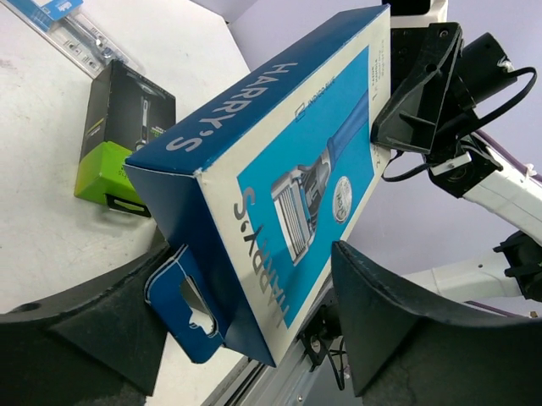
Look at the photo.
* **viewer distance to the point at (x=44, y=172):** 13.6 inches
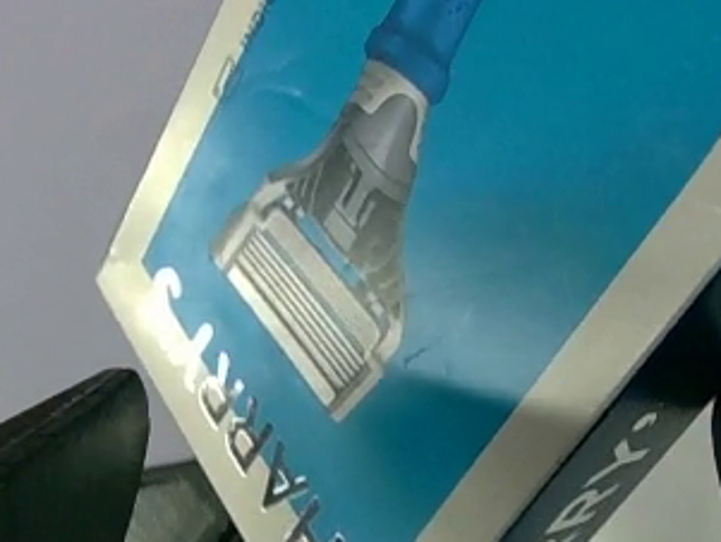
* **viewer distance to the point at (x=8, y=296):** 21.7 inches
